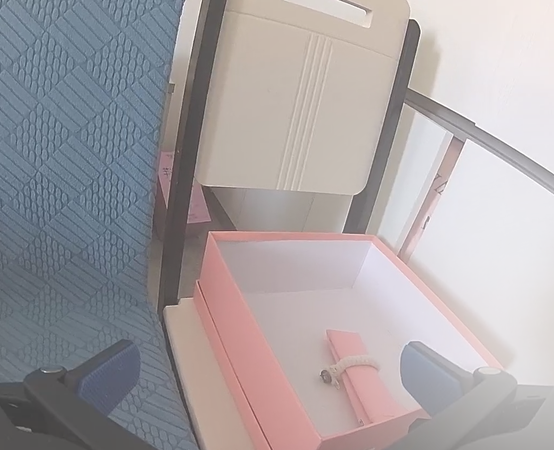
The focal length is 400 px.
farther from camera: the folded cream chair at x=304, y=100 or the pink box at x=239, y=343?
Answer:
The folded cream chair, I'd say.
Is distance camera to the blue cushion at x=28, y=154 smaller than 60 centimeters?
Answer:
yes
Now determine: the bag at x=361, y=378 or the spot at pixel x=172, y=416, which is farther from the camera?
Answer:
The more distant is the bag at x=361, y=378.
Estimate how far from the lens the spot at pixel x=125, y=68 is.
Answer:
Around 43.0 centimeters.
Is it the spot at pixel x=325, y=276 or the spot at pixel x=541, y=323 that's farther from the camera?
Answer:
Farther: the spot at pixel x=325, y=276
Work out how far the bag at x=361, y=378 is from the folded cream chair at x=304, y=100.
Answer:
Straight line: 40.7 centimeters.
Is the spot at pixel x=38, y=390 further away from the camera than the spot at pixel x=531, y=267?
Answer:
no
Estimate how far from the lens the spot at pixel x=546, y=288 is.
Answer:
Roughly 50.8 centimeters from the viewpoint.
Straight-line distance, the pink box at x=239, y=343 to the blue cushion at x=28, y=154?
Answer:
Roughly 34.5 centimeters in a straight line.
